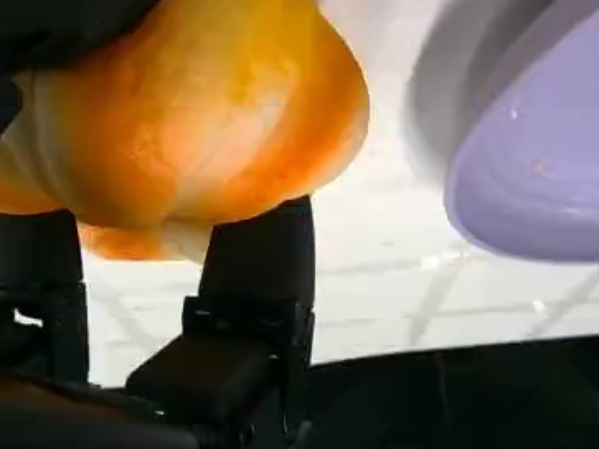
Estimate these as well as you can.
(1) From where the camera sits, does point column 352, row 245 lie nearer than point column 263, row 56?
Solution: no
(2) what's the gap in depth from point column 353, row 299 to point column 426, row 423
Use a full sentence.
Solution: The camera's distance to point column 426, row 423 is greater than its distance to point column 353, row 299 by 16.3 in.
(3) From the camera's point of view, is point column 512, row 403 more than 20 in away?
Solution: yes
(4) How far is point column 352, row 245 away from point column 512, row 403? Use a full sentence.
Solution: The vector from point column 352, row 245 to point column 512, row 403 has a length of 23.0 in.
(5) What distance separates point column 528, row 162 from the camera? Use a full sentence.
Solution: Point column 528, row 162 has a depth from the camera of 8.9 in.
